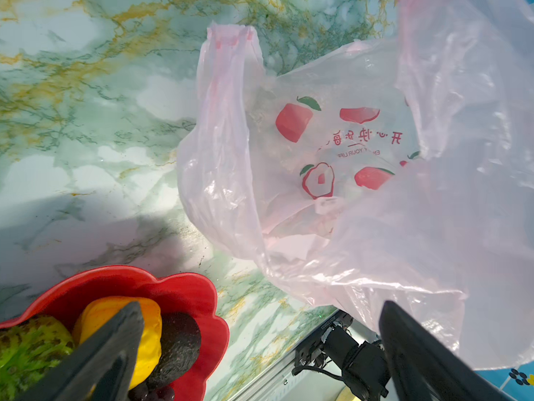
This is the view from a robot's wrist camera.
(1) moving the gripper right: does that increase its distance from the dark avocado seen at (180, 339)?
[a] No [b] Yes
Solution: [b] Yes
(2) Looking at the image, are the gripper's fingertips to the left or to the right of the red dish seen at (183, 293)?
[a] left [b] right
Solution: [b] right
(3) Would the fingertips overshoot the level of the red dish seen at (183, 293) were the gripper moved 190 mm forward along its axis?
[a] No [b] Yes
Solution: [b] Yes
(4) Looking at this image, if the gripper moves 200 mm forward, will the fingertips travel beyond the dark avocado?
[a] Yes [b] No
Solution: [a] Yes
